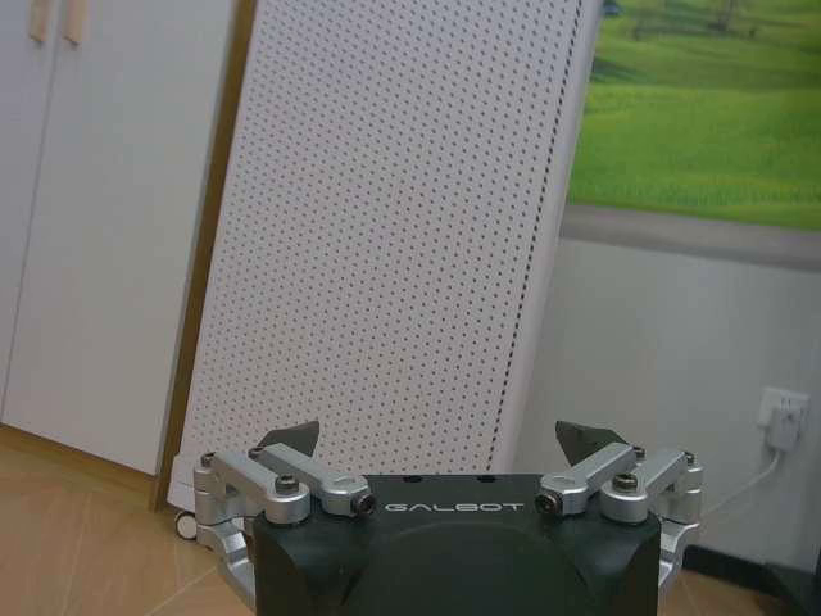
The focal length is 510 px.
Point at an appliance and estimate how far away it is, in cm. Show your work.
Position in the image: (399, 231)
Edge pixels: (220, 224), (545, 282)
Apparent size = √((545 - 220)² + (282 - 224)²) = 330 px
True size ≈ 54.1 cm
Distance = focal length × true size / apparent size = 510 × 54.1 / 330 = 83.6 cm
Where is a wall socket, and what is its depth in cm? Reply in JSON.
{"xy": [783, 419], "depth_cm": 103.5}
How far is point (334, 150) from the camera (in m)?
0.796
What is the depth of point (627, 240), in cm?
115.5
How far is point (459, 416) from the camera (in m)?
0.734
